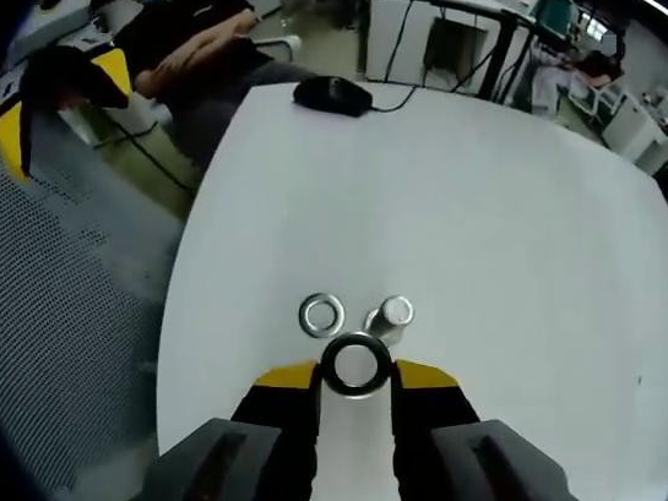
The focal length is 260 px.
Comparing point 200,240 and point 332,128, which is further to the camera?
point 332,128

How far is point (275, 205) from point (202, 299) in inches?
4.56

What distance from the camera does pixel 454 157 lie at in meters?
0.278

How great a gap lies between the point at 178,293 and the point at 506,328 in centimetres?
30.9

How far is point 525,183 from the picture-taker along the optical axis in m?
0.263

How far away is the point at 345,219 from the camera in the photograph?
24.3cm

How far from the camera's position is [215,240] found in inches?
9.40

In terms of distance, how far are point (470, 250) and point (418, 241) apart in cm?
5.3

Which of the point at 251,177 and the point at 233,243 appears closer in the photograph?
the point at 233,243

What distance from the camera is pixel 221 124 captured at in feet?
2.210

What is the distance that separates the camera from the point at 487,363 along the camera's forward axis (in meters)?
0.180

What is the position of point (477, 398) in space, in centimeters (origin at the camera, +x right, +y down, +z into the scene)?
(11.8, 12.5, 16.7)

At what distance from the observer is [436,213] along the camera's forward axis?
9.59 inches

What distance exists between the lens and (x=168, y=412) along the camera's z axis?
167 millimetres

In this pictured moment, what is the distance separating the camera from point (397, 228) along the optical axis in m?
0.237

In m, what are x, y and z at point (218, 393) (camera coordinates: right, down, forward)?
(-0.097, 0.119, 0.178)

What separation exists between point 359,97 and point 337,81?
0.038m

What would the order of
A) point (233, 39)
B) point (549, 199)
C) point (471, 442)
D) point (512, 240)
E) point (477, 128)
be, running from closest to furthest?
point (471, 442) → point (512, 240) → point (549, 199) → point (477, 128) → point (233, 39)

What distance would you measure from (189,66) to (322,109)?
622mm

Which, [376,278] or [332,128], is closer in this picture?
[376,278]

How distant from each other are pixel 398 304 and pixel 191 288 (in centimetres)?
18.8

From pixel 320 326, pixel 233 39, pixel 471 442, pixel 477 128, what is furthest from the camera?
pixel 233 39

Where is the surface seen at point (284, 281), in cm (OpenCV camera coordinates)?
(-4.2, 2.6, 21.9)
